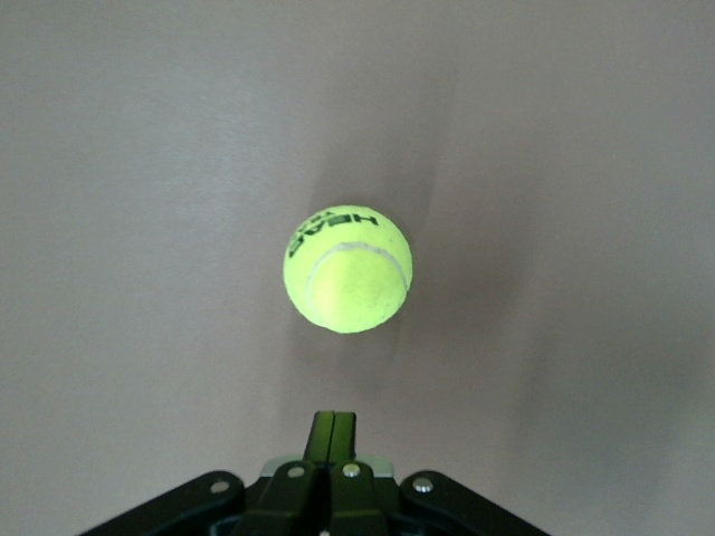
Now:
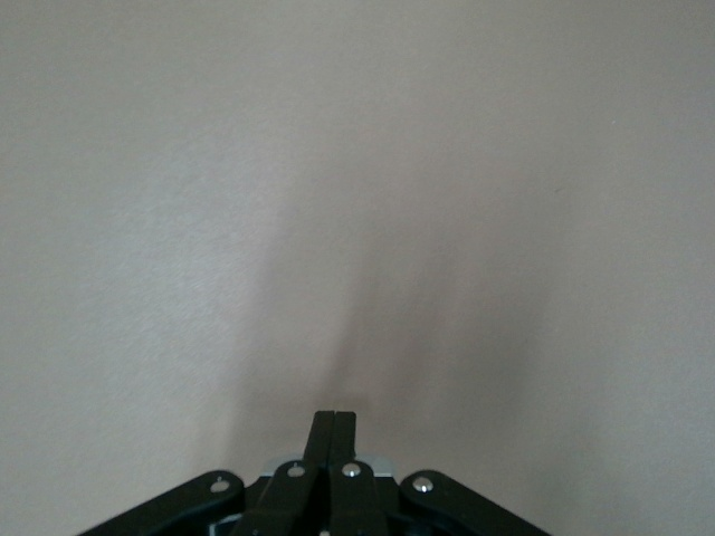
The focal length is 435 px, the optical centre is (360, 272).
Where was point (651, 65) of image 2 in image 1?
out of view
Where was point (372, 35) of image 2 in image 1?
out of view
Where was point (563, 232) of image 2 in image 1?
out of view
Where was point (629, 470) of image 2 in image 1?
[632, 39]
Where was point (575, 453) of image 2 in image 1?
[589, 25]
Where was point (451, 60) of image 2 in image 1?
out of view
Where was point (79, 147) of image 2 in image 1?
out of view
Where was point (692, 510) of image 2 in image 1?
[680, 71]
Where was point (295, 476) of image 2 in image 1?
on the gripper
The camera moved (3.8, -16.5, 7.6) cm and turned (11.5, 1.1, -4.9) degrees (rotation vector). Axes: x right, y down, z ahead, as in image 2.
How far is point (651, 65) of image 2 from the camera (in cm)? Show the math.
Same point in image 1: out of view, so can't triangulate
Depth ≈ 21.2 cm
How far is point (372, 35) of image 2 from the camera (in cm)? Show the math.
Same point in image 1: out of view, so can't triangulate
Depth ≈ 19.5 cm
